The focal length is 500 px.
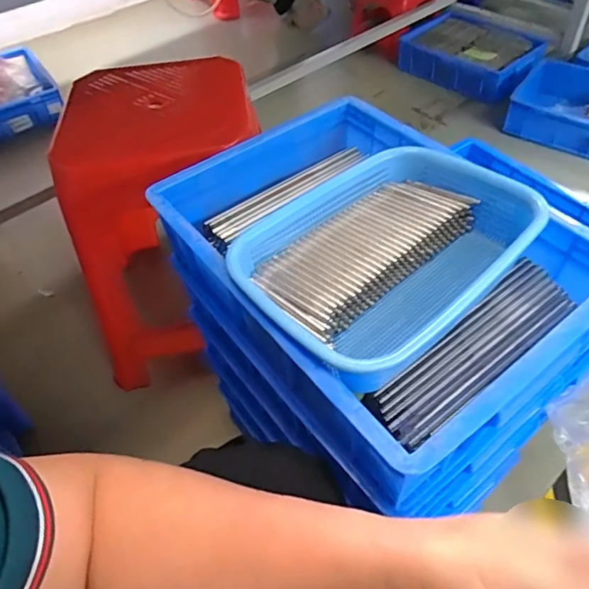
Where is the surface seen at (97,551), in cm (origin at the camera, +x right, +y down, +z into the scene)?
(-11.5, 15.0, 29.8)

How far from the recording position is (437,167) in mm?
556

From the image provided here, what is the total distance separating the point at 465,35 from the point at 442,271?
1560 millimetres

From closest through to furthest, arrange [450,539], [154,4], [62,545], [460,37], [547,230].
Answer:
[450,539] → [62,545] → [547,230] → [460,37] → [154,4]

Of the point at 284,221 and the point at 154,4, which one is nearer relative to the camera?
the point at 284,221

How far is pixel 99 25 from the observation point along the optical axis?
6.316 feet

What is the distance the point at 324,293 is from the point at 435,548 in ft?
0.825

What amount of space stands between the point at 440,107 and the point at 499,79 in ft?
0.625

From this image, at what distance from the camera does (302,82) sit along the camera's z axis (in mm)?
1498

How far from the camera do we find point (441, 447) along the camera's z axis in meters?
0.347

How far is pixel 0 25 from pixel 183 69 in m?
1.437

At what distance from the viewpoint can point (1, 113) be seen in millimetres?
1404

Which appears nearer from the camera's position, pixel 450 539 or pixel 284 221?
pixel 450 539

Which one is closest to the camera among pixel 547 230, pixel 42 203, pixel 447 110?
pixel 547 230

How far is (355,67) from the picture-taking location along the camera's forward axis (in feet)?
5.090

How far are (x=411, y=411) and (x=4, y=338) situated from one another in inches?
38.54

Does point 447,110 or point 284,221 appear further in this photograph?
point 447,110

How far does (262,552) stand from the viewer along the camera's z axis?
0.287 m

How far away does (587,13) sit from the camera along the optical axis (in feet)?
4.816

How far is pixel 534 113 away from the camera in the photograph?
133.8cm

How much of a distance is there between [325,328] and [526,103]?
47.56 inches

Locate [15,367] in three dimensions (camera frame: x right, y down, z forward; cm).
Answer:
(-59.5, 15.4, 107.7)

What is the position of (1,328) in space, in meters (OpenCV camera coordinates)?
(-0.632, 0.072, 1.089)
